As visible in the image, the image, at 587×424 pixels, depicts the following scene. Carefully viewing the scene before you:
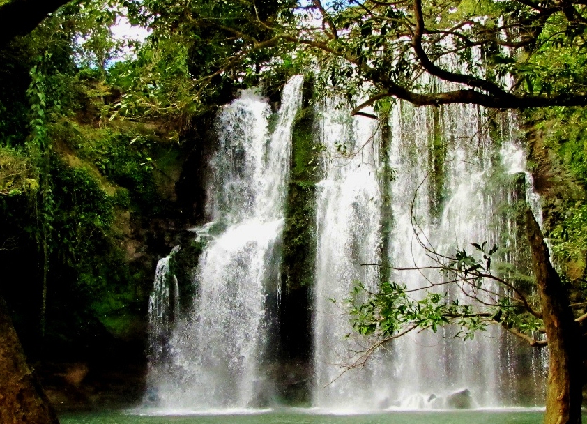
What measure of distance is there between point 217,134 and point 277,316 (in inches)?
295

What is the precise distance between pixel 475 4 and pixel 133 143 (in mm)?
3330

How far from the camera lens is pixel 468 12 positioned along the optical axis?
6673 millimetres

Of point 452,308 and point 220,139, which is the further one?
point 220,139

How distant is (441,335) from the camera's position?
21.5 metres

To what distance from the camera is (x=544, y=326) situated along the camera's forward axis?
3714 mm

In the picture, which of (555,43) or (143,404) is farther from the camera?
(143,404)

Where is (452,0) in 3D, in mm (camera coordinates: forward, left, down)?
(6190, -1386, -1834)

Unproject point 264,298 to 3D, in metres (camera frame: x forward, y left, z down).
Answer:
(23.43, 0.97, 2.92)

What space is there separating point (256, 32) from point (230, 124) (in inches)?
815

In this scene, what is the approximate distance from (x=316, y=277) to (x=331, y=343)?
2226 mm

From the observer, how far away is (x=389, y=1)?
535cm

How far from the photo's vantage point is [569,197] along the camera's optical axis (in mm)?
18165

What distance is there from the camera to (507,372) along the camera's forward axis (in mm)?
21098

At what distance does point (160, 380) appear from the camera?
23114mm

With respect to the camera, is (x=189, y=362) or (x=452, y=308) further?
(x=189, y=362)

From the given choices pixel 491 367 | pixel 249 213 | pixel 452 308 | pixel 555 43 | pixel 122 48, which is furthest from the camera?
pixel 249 213

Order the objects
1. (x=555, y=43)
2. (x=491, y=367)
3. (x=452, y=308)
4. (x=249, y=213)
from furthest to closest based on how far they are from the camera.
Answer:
(x=249, y=213), (x=491, y=367), (x=555, y=43), (x=452, y=308)

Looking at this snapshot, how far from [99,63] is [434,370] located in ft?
49.3

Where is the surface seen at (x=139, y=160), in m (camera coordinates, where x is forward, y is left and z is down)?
(24.35, 5.30, -1.74)

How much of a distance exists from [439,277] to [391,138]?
4.99m

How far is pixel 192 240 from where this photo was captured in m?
24.4

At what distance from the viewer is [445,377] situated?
2178 cm
